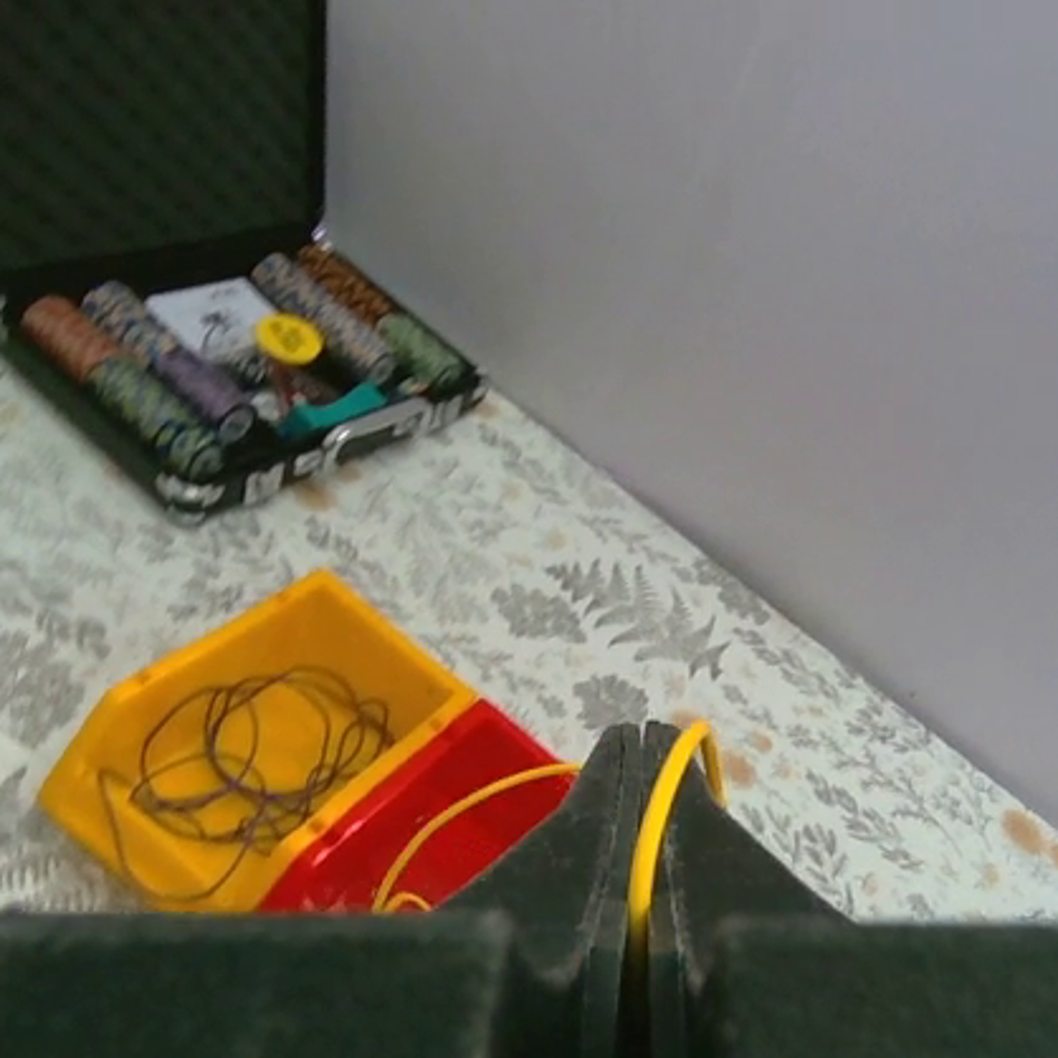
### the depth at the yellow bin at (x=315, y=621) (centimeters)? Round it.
57

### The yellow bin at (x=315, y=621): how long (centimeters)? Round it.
18

